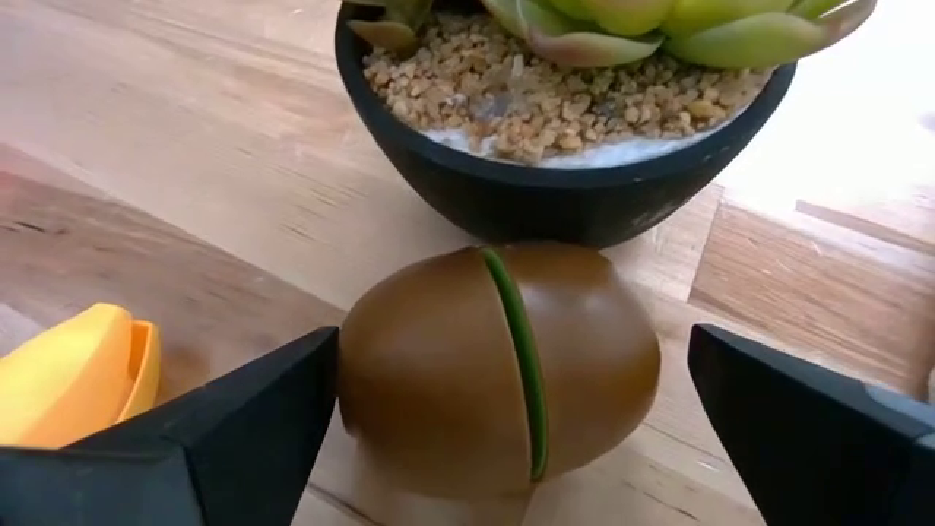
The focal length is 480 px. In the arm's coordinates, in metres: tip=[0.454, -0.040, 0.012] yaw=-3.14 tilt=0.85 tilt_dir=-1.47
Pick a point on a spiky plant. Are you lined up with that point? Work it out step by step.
Spiky plant: pixel (563, 124)
Spot straight below the gripper: (523, 345)
Error right in the image ≈ 0.008 m
Error up in the image ≈ 0.028 m
Image right, in the arm's axes = (cos(yaw), sin(yaw)) = (cos(-3.14), sin(-3.14)) = (-1.000, -0.002)
Image up, in the arm's axes = (-sin(yaw), cos(yaw)) = (0.002, -1.000)
Move = error right · image right + error up · image up = 0.008 · (-1.000, -0.002) + 0.028 · (0.002, -1.000) = (-0.008, -0.028) m
Goal = tip + move = (0.454, -0.040) + (-0.008, -0.028) = (0.446, -0.068) m
Length of the move = √((-0.008)² + (-0.028)²) = 0.029 m
Lined up (within 0.02 m)? 0.029 ≥ 0.02, so no
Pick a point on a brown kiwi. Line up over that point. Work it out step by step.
Brown kiwi: pixel (497, 383)
Spot straight below the gripper: (523, 345)
Error right in the image ≈ -0.005 m
Error up in the image ≈ -0.015 m
Image right, in the arm's axes = (cos(yaw), sin(yaw)) = (cos(-3.14), sin(-3.14)) = (-1.000, -0.002)
Image up, in the arm's axes = (-sin(yaw), cos(yaw)) = (0.002, -1.000)
Move = error right · image right + error up · image up = -0.005 · (-1.000, -0.002) + (-0.015) · (0.002, -1.000) = (0.005, 0.015) m
Goal = tip + move = (0.454, -0.040) + (0.005, 0.015) = (0.459, -0.025) m
Length of the move = √(0.005² + 0.015²) = 0.016 m
Lined up to begin with (within 0.02 m)? 0.016 < 0.02, so yes
